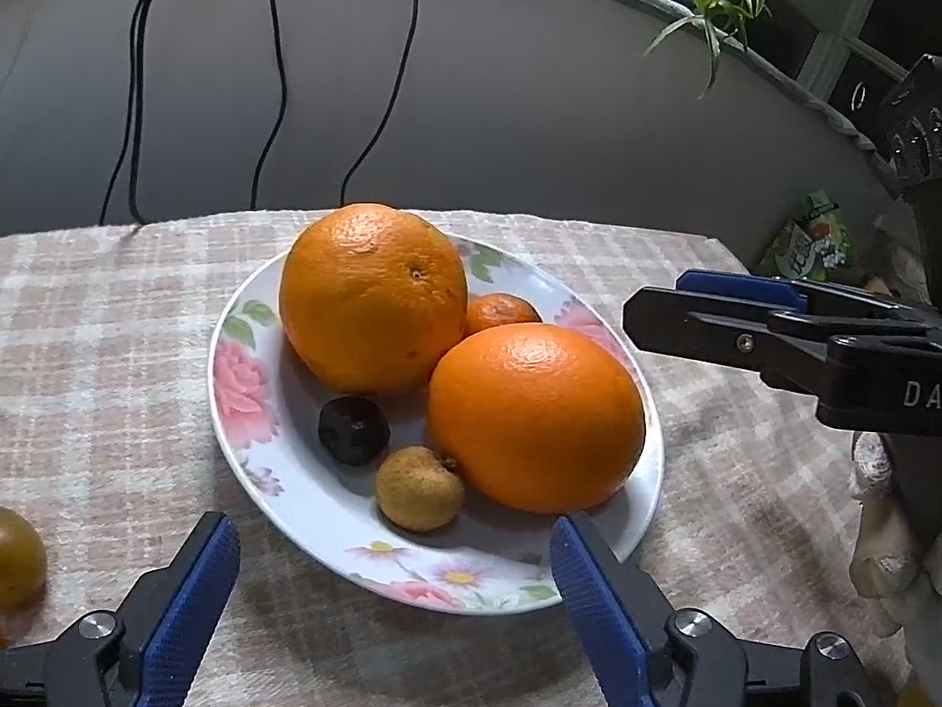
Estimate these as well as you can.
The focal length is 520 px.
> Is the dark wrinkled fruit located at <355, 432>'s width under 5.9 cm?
Yes.
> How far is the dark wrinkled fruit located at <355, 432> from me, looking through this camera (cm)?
17.6
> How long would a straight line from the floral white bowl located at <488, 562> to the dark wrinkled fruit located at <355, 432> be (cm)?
6.2
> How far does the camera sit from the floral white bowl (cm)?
15.7
